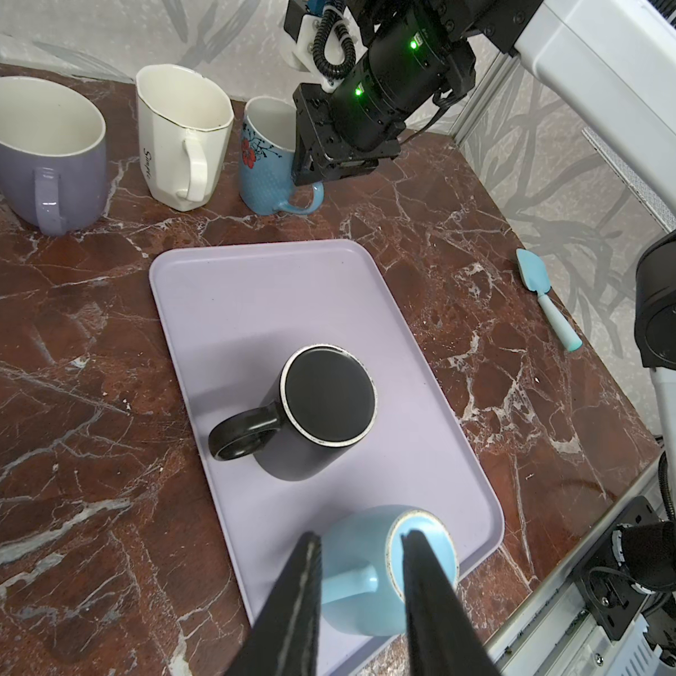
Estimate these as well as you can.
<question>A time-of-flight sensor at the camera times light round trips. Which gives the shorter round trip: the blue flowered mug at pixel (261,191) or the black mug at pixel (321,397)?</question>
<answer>The black mug</answer>
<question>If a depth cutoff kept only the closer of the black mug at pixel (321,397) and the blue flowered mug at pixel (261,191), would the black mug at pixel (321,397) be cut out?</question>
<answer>No</answer>
